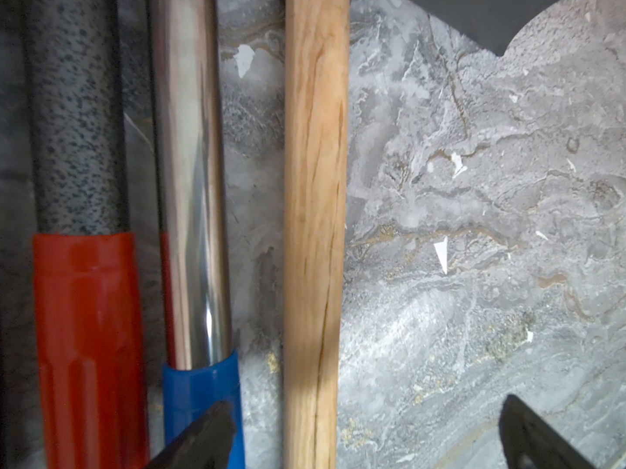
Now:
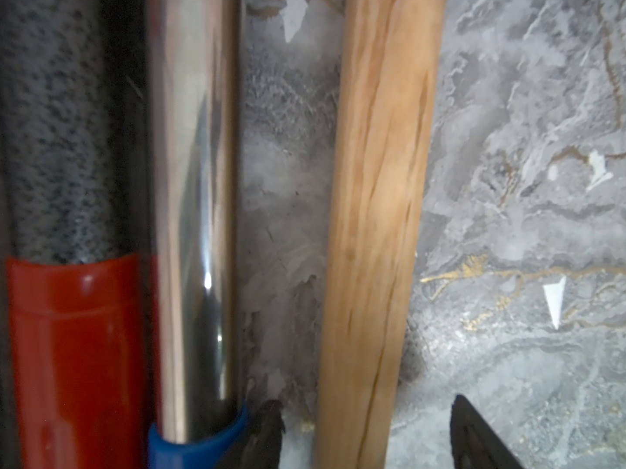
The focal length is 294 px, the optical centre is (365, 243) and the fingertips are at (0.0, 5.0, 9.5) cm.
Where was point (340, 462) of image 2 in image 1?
[306, 373]
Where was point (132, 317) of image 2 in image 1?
[133, 278]
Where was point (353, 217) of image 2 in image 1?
[302, 193]
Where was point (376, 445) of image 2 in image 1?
[331, 358]
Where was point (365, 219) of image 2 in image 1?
[310, 194]
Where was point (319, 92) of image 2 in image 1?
[267, 112]
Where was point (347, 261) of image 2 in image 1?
[300, 224]
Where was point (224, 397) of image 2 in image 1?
[219, 335]
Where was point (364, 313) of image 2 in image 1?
[314, 259]
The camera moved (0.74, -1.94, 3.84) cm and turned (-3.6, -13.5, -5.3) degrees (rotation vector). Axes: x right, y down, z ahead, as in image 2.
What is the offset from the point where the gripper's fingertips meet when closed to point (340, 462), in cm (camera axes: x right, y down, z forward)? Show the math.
In image 1: (306, 373)
Lens distortion: small
With the camera's turn undone = (306, 373) rotated by (3.6, 13.5, 5.3) degrees = (366, 346)
Disparity in y = 346 - 462 = -116 px
Pixels from centre = 346 - 243 = 103 px
Depth = (focal length · move down - pixels from centre · move ahead) / disparity = (294 · (-1.94) - 103 · 3.84) / (-116) = (-570.36 - 395.52) / (-116) = -965.88 / (-116) = 8.3 cm
Right of the camera ≈ -0.7 cm
Down from the camera ≈ 5.8 cm
From the fingertips = (right, down, depth) - fingertips = (-0.7, 5.8, 8.3) - (0.0, 5.0, 9.5) = (-0.7, 0.8, -1.2) cm
Between the fingers? yes
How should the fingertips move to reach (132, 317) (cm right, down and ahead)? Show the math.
In image 1: (133, 278)
Lens distortion: small
With the camera's turn undone = (133, 278) rotated by (3.6, 13.5, 5.3) degrees = (229, 240)
Disparity in x = 229 - 132 = 97 px
Pixels from centre = 229 - 365 = -136 px
Depth = (focal length · move right - pixels from centre · move ahead) / disparity = (294 · 0.74 - (-136) · 3.84) / 97 = (217.56 - (-522.24)) / 97 = 739.8 / 97 = 7.6 cm
Right of the camera = (x - centre x) · depth / focal length = (132 - 365) · 7.6 / 294 = -6.0 cm
Down from the camera = (y - centre y) · depth / focal length = (317 - 243) · 7.6 / 294 = 1.9 cm
From the fingertips = (right, down, depth) - fingertips = (-6.0, 1.9, 7.6) - (0.0, 5.0, 9.5) = (-6.0, -3.1, -1.9) cm
Between the fingers? no
